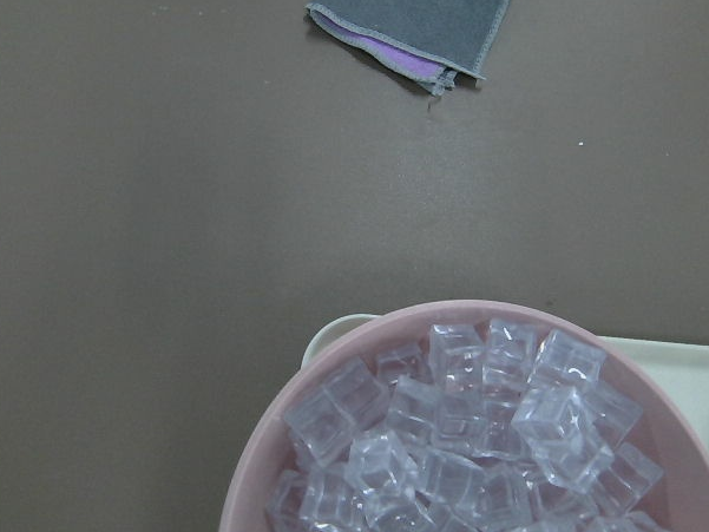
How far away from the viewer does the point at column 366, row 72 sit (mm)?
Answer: 392 mm
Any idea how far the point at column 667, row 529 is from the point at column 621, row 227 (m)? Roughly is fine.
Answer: 0.19 m
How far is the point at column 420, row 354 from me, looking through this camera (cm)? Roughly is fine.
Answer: 26 cm
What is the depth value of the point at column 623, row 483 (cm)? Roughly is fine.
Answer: 24 cm
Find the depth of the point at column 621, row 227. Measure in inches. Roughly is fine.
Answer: 14 in
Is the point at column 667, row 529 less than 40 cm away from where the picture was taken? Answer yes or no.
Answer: Yes
